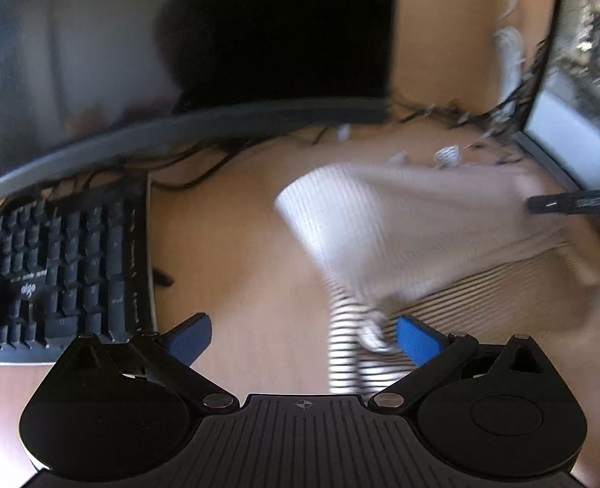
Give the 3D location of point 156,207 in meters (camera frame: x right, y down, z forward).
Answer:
(-0.131, -0.034, 0.244)

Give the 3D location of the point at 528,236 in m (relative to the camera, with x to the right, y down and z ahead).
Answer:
(0.206, -0.008, 0.204)

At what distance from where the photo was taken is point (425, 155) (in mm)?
334

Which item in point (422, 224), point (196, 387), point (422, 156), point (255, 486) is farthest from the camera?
point (422, 156)

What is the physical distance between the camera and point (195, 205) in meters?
0.25

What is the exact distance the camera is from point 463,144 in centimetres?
37.0

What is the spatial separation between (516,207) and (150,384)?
29.6cm

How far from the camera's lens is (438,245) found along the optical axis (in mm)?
187

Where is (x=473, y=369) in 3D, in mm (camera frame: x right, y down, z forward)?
(59, 42, 80)

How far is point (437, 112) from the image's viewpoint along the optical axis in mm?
396

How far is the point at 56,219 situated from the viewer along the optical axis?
160 mm

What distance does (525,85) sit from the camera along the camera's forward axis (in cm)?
31.6

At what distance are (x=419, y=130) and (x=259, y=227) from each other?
0.29 meters

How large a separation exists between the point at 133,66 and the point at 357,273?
0.19 m

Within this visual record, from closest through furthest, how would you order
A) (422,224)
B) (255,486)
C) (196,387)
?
(255,486), (196,387), (422,224)

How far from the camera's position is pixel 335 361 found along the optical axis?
15.5 centimetres

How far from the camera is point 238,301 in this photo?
7.33 inches

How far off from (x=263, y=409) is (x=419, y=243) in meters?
0.16

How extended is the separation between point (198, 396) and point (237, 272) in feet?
0.47

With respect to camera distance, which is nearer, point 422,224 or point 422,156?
point 422,224

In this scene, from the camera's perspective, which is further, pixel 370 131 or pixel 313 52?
pixel 370 131

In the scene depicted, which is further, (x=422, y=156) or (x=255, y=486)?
(x=422, y=156)

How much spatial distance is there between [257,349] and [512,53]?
1.822 ft
